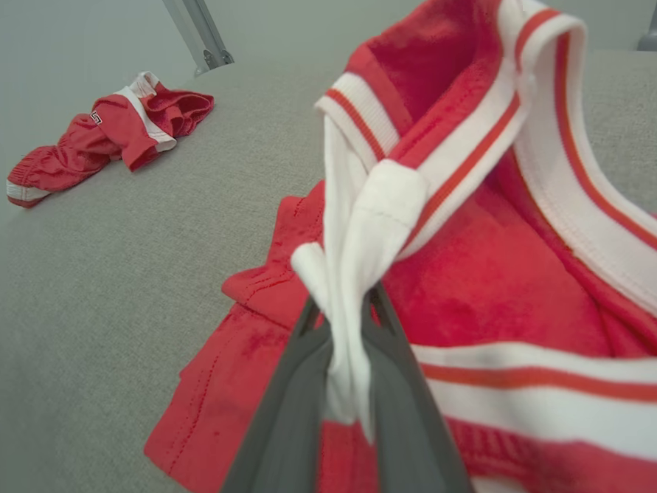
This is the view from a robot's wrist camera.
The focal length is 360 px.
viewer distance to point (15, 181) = 38 cm
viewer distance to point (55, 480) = 20 cm
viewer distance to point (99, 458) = 20 cm
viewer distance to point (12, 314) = 30 cm
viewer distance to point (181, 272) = 25 cm
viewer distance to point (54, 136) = 74 cm
